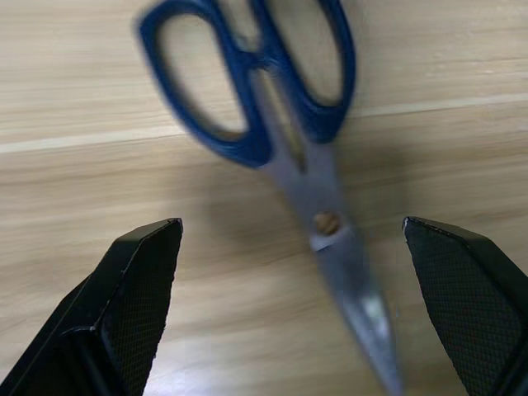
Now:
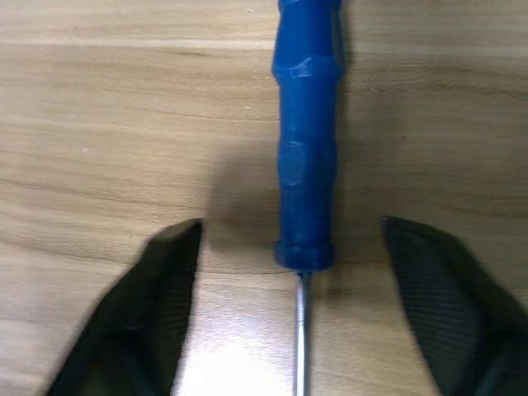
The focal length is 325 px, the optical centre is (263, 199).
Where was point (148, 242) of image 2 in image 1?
on the gripper
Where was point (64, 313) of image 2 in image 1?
out of view
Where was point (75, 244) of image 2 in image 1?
out of view
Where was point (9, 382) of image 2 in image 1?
out of view
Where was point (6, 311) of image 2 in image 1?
out of view
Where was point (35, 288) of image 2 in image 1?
out of view
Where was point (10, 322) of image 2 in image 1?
out of view
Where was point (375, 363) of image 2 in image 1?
out of view
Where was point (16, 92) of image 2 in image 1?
out of view
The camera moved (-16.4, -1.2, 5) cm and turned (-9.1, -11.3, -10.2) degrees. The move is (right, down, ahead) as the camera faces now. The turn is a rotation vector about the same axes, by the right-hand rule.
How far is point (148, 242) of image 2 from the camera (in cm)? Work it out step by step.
In image 1: it moves with the camera, so can't triangulate
Estimated depth ≈ 8.2 cm
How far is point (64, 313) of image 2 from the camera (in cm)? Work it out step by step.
In image 1: out of view, so can't triangulate
Estimated depth ≈ 12.0 cm
